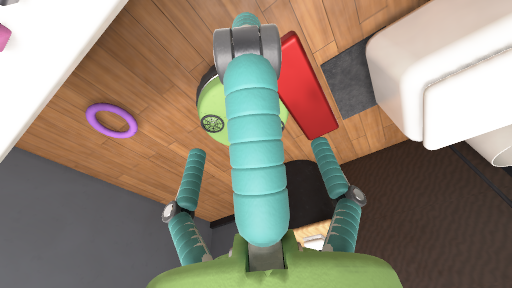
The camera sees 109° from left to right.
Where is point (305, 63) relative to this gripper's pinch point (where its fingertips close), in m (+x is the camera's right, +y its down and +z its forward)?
(0.038, -0.045, 0.010)

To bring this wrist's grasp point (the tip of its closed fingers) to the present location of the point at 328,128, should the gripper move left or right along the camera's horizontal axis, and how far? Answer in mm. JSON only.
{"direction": "right", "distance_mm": 76}

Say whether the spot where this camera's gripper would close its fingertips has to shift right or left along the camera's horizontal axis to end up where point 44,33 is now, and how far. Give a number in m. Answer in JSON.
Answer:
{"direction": "left", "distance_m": 0.226}

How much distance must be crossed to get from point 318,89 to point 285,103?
0.099 feet

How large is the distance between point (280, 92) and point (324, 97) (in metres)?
0.041

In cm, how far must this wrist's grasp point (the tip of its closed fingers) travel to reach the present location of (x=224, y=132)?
102.0

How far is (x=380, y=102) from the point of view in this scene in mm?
1141

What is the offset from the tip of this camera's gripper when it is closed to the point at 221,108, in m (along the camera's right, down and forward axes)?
(-0.187, -0.176, 0.869)

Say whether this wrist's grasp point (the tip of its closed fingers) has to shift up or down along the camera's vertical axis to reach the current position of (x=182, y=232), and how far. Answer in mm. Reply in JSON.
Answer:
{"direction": "down", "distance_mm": 66}

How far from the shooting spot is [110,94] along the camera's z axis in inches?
45.97

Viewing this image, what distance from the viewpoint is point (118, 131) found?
1379mm

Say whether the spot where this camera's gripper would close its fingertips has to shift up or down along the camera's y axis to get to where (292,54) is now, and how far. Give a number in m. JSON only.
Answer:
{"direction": "up", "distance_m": 0.049}

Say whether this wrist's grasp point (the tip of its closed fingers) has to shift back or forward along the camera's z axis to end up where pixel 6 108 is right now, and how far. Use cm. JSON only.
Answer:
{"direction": "forward", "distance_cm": 12.9}

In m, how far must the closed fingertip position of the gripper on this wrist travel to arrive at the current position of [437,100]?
0.879

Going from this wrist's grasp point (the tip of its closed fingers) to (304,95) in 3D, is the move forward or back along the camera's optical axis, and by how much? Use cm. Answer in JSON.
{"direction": "forward", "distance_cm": 3.0}

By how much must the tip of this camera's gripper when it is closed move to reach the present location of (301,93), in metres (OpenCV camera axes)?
(0.040, -0.027, 0.029)

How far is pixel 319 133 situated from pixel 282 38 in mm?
103

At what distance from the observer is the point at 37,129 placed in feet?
4.398

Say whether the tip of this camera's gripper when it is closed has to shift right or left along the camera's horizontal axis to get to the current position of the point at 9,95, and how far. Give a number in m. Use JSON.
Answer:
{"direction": "left", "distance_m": 0.330}

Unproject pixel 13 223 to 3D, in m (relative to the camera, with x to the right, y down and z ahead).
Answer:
(-1.703, 0.558, 1.292)
